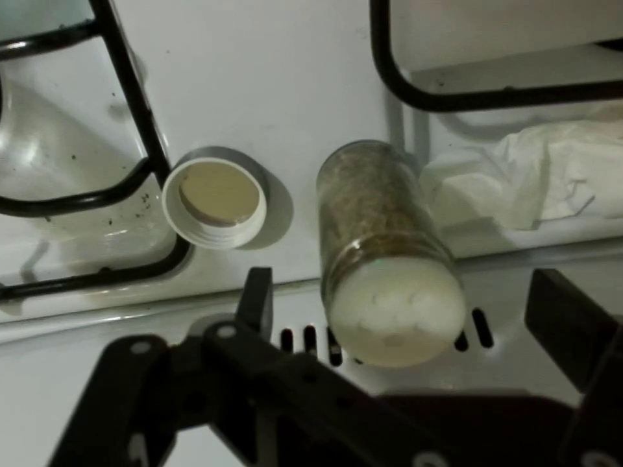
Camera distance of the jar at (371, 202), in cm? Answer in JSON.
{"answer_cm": 15.9}
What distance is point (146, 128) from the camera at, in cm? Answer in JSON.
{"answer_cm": 19.8}
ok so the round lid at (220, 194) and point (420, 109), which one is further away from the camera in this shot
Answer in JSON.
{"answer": "round lid at (220, 194)"}
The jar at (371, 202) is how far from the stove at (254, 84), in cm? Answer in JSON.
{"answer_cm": 7.2}
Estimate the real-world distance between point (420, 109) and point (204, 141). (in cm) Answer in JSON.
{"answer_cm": 9.0}
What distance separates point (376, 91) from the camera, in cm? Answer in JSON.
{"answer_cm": 19.1}
